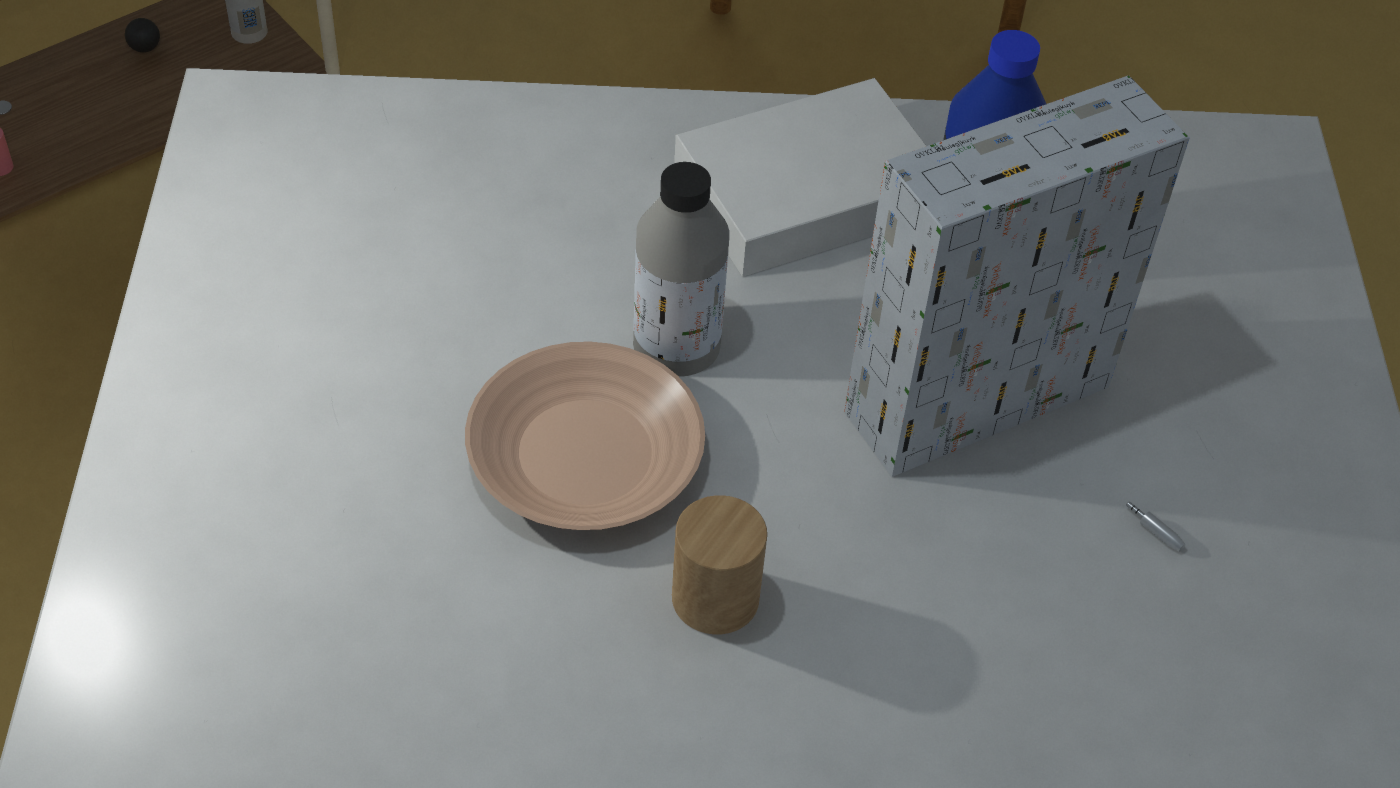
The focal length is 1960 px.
What's the depth to the bottle at [681, 273]? Tell me briefly. From where the picture was taken, the bottle at [681, 273] is about 1.18 m away.
Which is closest to the camera between point [273, 132] and the plug at [1158, 528]? Tell me briefly. Depth-wise, of point [273, 132] and the plug at [1158, 528], the nearer is the plug at [1158, 528].
I want the one farther from the camera, point [790, 78] or the plate at [584, 435]. Tell me briefly. Depth comparison of point [790, 78] and the plate at [584, 435]: the farther is point [790, 78].
The plug at [1158, 528] to the bottle at [681, 273], how far? Tell me briefly. The distance separating the plug at [1158, 528] and the bottle at [681, 273] is roughly 0.33 m.
I want to know how far the box at [800, 172] is from the camera. Tell me briefly. Relative to the camera, the box at [800, 172] sits at a depth of 1.33 m.
If I'm looking through this camera, how far away is point [652, 511]? Tell me briefly. In this image, the depth of point [652, 511] is roughly 1.16 m.
what depth is point [894, 379] at
Tell me briefly. Point [894, 379] sits 1.16 m from the camera.
